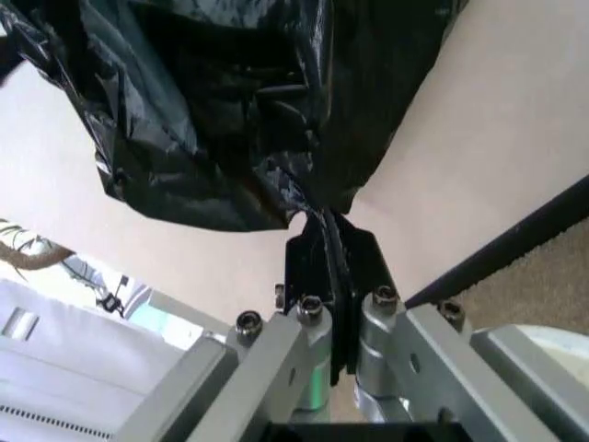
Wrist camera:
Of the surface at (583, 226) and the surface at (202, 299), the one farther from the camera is the surface at (202, 299).
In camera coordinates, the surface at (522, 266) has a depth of 18.7 inches.
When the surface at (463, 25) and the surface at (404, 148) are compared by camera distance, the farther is the surface at (404, 148).
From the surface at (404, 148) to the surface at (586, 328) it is 11.7 inches.
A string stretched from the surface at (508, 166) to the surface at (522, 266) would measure 6.3 inches.
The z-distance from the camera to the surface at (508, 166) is 15.5 inches.
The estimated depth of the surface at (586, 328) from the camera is 15.3 inches.
